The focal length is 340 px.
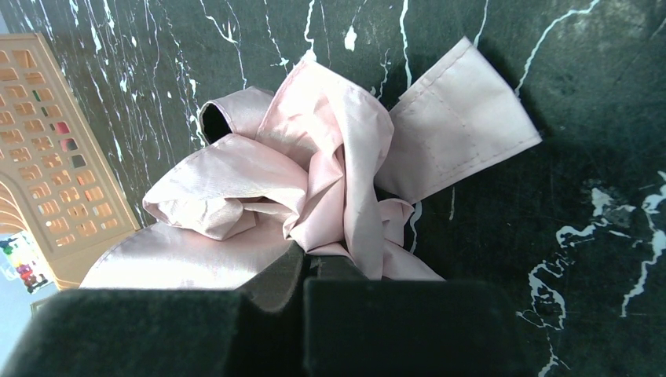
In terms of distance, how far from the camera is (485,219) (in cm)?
10.1

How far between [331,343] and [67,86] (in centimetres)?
49.2

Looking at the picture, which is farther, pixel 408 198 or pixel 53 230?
pixel 53 230

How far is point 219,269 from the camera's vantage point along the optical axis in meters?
0.128

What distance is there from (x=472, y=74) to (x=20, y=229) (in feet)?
2.360

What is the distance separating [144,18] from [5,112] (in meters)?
0.270

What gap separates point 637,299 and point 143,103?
0.959ft

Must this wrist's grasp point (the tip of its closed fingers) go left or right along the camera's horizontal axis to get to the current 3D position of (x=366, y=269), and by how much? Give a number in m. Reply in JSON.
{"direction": "right", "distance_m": 0.018}

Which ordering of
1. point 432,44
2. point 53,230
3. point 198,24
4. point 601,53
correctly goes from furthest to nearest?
point 53,230
point 198,24
point 432,44
point 601,53

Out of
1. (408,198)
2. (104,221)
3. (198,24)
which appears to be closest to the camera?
(408,198)

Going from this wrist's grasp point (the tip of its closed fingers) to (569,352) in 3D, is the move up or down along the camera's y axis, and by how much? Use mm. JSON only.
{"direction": "down", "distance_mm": 29}

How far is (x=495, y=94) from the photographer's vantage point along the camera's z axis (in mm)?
85

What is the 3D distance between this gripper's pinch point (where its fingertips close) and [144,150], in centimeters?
21.3

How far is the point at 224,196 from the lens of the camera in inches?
4.41

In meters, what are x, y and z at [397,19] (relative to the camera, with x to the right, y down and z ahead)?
(0.018, -0.050, 0.098)

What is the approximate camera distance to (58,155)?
14.49 inches

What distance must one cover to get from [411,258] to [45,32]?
1.587ft

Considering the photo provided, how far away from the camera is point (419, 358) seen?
0.029 meters

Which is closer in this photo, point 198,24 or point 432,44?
point 432,44

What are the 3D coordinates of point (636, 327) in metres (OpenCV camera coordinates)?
(0.076, 0.034, 0.084)

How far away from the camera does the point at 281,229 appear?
0.132 m

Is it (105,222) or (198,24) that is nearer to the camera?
(198,24)

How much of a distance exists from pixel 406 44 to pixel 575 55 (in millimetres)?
43

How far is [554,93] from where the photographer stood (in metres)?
0.079

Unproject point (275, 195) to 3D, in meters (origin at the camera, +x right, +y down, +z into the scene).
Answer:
(-0.019, 0.001, 0.112)

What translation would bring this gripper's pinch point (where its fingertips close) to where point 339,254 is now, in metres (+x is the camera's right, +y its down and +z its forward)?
(0.010, 0.002, -0.044)

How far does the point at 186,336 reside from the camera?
0.100ft
